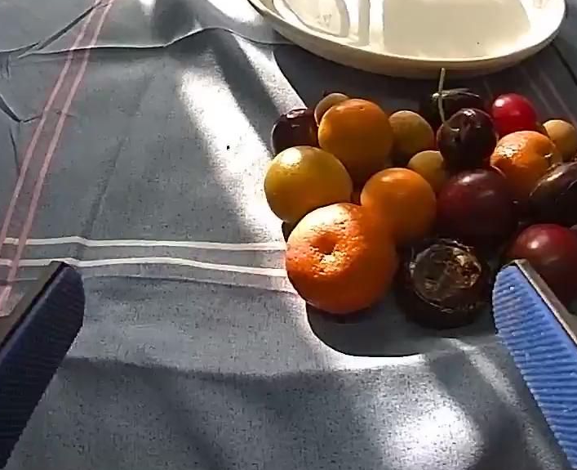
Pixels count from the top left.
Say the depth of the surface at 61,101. 301mm
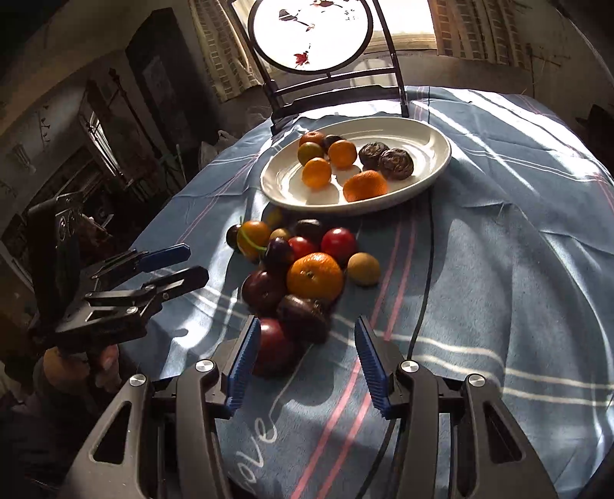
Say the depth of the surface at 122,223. 2656mm
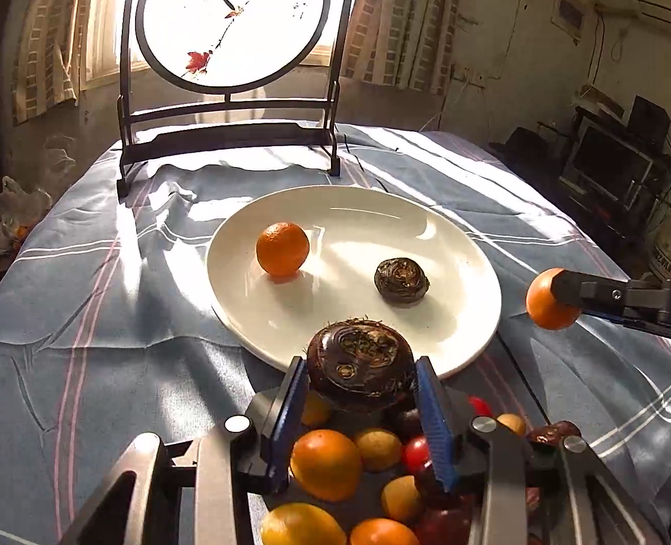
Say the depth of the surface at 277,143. 495mm
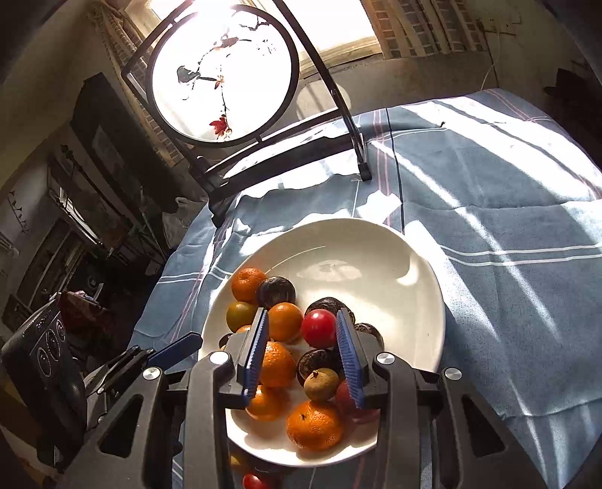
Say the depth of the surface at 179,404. 63mm
